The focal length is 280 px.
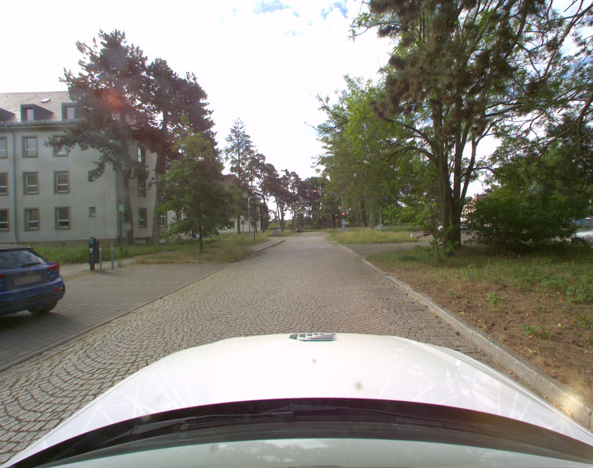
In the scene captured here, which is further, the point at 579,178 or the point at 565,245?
the point at 565,245

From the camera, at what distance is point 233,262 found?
14.6 m

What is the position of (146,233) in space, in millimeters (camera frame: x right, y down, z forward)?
(-16763, -99, 32736)

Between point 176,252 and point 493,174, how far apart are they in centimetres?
1848

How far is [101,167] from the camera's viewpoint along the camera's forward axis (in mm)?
26163

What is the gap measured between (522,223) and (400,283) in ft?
17.4

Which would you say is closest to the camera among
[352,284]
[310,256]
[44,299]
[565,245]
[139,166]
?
[44,299]

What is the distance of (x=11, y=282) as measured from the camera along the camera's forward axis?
5.26 meters

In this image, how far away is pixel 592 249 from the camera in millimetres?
9613

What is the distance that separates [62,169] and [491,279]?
3533 centimetres

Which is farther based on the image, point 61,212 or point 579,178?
point 61,212

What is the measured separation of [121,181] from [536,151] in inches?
1088

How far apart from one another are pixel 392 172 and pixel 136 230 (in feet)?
92.2

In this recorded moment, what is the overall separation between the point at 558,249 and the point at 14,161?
1627 inches

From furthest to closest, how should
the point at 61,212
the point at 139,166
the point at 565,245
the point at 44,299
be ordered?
the point at 61,212, the point at 139,166, the point at 565,245, the point at 44,299

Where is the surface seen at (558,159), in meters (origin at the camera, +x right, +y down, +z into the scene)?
(7.78, -2.17, 8.04)

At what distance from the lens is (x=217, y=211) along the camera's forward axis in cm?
1616

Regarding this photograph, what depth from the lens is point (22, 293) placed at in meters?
5.33

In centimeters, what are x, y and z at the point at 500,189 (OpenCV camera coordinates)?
(871, -187, 1165)

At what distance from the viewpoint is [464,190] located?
11.7 meters

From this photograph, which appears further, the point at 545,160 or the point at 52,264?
the point at 545,160

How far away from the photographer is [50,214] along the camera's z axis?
2835 cm

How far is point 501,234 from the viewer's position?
32.6ft
